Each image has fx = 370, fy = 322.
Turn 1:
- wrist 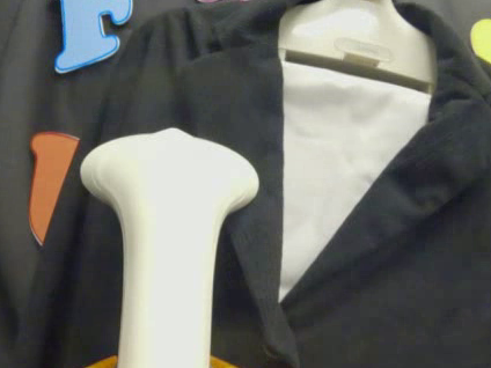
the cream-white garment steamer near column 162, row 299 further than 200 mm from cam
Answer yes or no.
No.
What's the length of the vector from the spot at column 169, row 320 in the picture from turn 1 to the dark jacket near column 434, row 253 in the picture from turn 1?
About 194 mm.
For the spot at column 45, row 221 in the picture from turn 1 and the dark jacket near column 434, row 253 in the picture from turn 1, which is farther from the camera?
The spot at column 45, row 221 in the picture from turn 1.
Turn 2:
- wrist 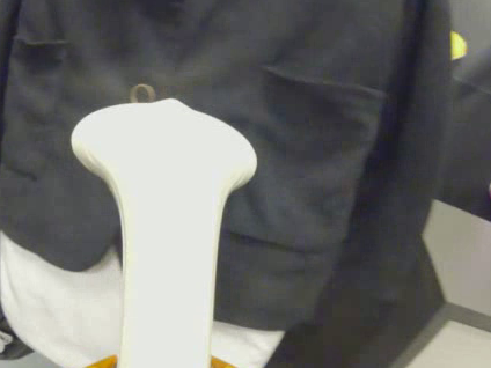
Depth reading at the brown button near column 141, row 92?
About 292 mm.
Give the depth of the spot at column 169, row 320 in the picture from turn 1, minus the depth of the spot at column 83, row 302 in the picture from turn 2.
-220 mm.
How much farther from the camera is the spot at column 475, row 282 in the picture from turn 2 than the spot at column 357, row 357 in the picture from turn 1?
52 mm.
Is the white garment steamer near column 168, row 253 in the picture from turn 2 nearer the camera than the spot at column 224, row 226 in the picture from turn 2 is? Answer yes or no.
Yes.
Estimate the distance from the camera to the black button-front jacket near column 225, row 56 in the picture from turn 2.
About 278 mm.
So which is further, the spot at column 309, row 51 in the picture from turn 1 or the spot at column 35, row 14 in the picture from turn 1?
The spot at column 35, row 14 in the picture from turn 1.
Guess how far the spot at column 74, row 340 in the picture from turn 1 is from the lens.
About 259 mm.
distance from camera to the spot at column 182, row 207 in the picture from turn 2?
About 141 mm.
